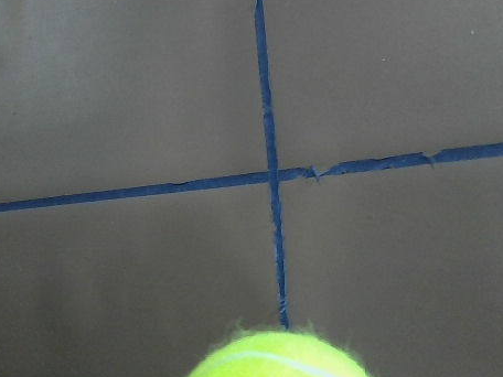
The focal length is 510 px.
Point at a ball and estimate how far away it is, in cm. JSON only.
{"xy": [265, 368], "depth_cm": 14.6}
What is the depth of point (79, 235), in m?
0.539
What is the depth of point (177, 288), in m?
0.478
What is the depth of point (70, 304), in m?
0.530
